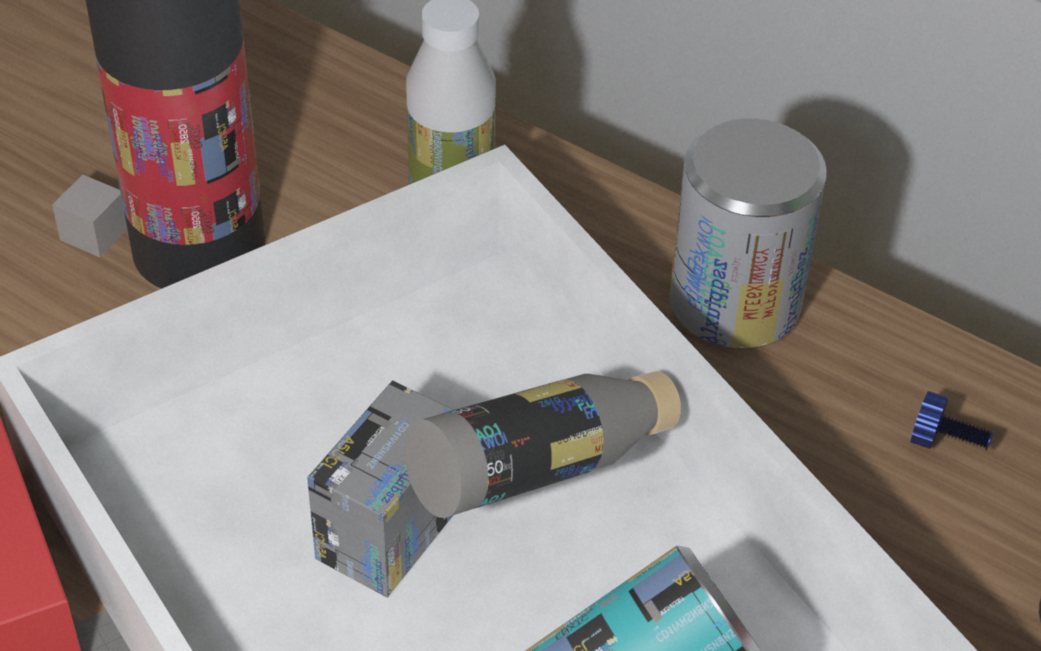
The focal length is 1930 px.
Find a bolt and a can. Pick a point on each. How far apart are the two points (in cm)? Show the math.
Bolt: at (940, 423), depth: about 100.4 cm
Can: at (746, 232), depth: about 99.0 cm
Difference across the image: about 14.3 cm
Depth difference = 100.4 - 99.0 = 1.4 cm
Distance = sqrt(difference across the image^2 + depth difference^2) = sqrt(14.3^2 + 1.4^2) = 14.4 cm
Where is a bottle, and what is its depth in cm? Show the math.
Location: (533, 438)
Opposite edges: (408, 476), (677, 393)
Span in pixels = sqrt((677 - 408)^2 + (476 - 393)^2) = 282 px
True span: about 14.3 cm
Depth = focal length * true span / span in pixels = 1930 * 14.3 / 282 = 97.9 cm
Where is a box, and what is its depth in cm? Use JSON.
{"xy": [373, 495], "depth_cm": 89.9}
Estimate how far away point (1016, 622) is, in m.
0.94
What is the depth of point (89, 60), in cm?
121.4
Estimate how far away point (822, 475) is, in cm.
100.3
